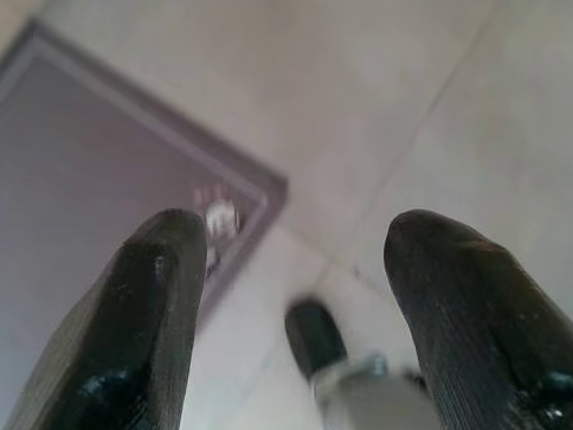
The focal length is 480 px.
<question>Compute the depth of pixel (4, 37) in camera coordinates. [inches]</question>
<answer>25.3 inches</answer>
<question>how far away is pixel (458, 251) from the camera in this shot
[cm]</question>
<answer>7.7 centimeters</answer>
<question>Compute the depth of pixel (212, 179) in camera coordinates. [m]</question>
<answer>0.669 meters</answer>
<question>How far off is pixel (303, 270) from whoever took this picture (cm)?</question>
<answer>66.7 centimeters</answer>
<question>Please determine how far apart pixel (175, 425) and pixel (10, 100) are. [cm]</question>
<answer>73.2 centimeters</answer>
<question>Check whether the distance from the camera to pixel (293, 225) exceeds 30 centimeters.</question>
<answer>Yes</answer>
